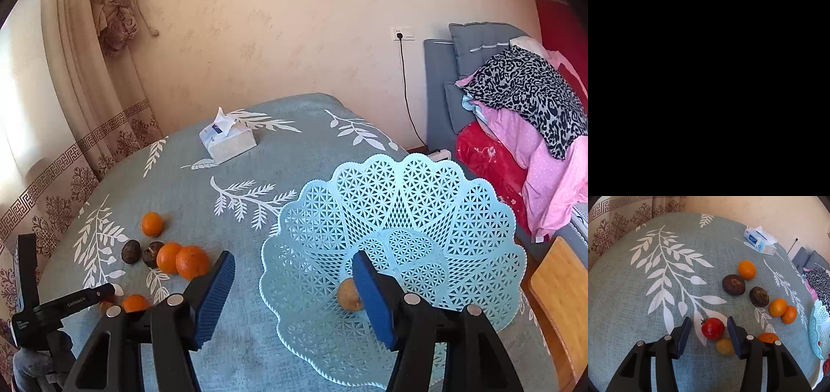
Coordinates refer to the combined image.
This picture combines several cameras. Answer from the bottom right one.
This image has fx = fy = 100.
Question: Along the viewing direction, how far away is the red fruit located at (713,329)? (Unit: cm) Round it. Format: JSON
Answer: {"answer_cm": 11}

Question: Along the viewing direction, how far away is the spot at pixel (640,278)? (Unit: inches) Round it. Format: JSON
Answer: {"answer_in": 6}

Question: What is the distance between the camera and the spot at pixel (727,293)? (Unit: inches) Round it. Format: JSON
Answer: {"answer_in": 7}

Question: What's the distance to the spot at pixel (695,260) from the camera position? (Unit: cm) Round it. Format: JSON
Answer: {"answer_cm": 19}

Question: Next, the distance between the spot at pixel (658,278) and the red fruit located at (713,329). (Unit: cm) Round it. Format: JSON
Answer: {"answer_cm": 12}

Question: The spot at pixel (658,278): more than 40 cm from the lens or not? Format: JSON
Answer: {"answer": false}

